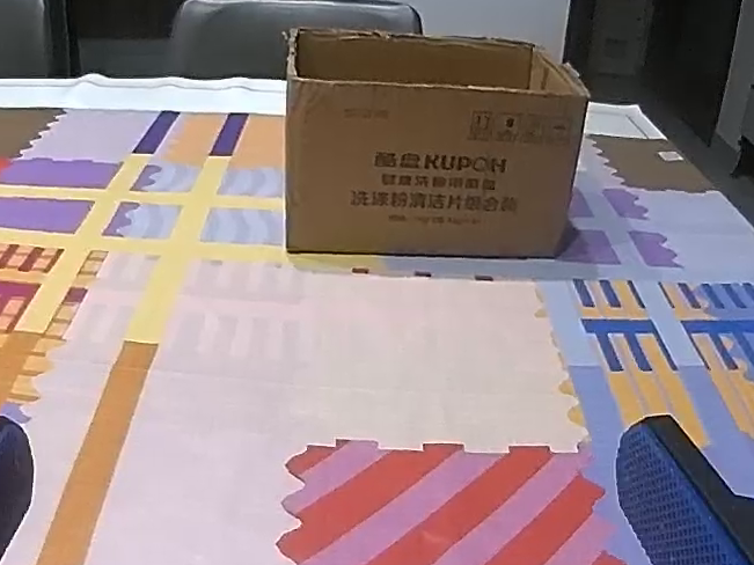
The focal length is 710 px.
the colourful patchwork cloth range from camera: 46.4 cm
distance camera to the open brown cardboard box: 53.9 cm
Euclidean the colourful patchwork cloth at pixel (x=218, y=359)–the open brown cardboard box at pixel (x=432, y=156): 22.1 cm
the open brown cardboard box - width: 23.2 cm
